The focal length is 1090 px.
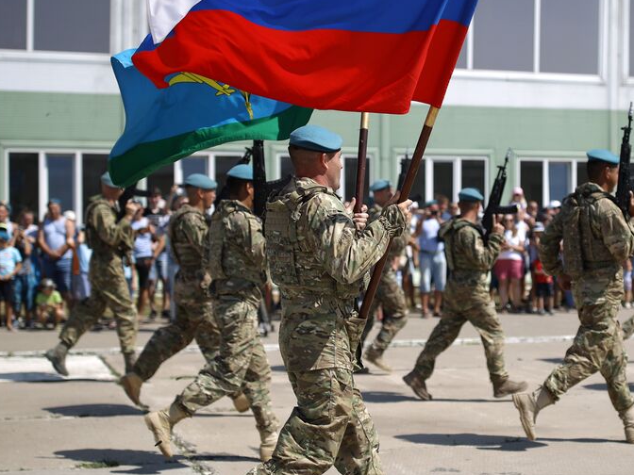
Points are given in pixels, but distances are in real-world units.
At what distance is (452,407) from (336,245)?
482 centimetres

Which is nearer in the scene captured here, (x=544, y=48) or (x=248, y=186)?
(x=248, y=186)

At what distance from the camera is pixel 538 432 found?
788 centimetres

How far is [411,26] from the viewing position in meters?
5.09

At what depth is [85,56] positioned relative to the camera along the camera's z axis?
20335mm

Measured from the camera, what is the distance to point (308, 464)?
467 centimetres

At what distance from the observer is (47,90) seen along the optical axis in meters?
20.2

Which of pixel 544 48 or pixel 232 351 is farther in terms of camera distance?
pixel 544 48

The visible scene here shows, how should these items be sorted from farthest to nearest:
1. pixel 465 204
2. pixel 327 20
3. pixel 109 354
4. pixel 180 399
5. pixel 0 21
pixel 0 21
pixel 109 354
pixel 465 204
pixel 180 399
pixel 327 20

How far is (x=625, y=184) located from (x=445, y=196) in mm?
13571

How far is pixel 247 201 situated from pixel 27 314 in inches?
342

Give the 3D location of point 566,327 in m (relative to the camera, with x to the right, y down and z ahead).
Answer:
(3.53, 1.28, 15.19)

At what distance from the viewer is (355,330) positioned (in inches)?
193

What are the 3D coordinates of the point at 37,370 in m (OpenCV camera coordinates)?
(-2.78, 1.34, 11.31)

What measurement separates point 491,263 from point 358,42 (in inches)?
190

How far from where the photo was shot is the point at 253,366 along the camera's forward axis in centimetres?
718

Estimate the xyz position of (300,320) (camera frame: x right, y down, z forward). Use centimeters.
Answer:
(-7, 37, 482)

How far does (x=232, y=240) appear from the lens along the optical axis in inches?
298

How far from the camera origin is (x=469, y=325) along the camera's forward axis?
1535 centimetres

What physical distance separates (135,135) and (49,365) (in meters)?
5.43

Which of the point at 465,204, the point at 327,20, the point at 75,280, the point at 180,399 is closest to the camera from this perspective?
the point at 327,20

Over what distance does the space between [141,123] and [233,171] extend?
105 centimetres

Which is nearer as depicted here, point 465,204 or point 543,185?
point 465,204
